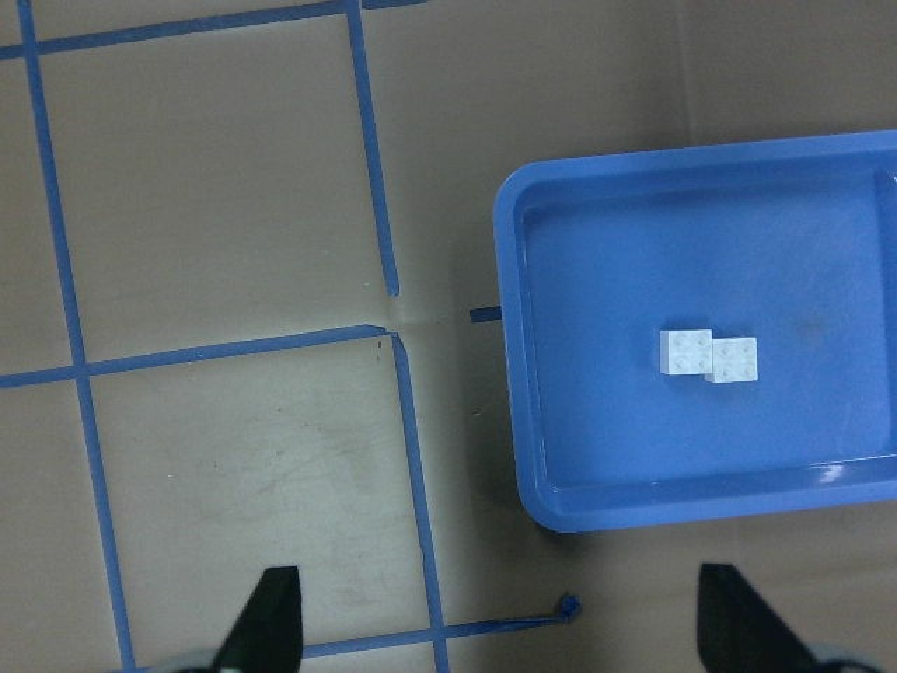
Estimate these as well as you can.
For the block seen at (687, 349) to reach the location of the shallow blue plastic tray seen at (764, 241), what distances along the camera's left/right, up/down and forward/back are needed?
6.4 cm right, 8.1 cm up, 1.7 cm forward
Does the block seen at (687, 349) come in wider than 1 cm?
yes
